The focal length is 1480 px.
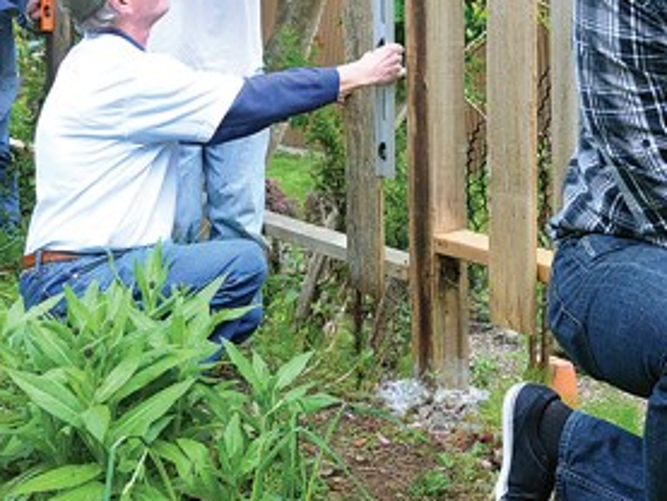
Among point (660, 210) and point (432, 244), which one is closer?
point (660, 210)

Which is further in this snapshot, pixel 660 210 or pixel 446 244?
pixel 446 244

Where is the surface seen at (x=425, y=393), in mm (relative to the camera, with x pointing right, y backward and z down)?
(291, -4728, 453)

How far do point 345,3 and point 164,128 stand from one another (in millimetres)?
973

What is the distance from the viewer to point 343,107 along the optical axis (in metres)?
5.18

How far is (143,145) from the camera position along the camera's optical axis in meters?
4.26

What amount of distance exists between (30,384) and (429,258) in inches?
65.0

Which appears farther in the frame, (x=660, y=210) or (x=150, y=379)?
(x=150, y=379)

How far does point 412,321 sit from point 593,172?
1.72 meters

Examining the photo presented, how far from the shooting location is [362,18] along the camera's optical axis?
482 cm

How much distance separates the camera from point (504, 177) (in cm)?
420

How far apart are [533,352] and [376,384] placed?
0.68 meters

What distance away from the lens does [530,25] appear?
404 cm

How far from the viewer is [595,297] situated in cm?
299

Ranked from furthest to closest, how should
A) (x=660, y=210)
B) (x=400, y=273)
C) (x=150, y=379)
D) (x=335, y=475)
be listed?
1. (x=400, y=273)
2. (x=335, y=475)
3. (x=150, y=379)
4. (x=660, y=210)

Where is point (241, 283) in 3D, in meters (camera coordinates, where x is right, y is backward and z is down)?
(-0.26, -4.31, 0.09)

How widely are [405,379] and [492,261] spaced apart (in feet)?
2.31

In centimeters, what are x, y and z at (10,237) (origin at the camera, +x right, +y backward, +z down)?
(-153, -727, -7)

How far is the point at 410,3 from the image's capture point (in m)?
4.52

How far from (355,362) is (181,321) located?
1.49m

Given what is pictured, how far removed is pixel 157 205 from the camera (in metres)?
4.33

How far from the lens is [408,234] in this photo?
5074mm

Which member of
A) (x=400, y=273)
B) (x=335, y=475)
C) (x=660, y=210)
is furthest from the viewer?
(x=400, y=273)
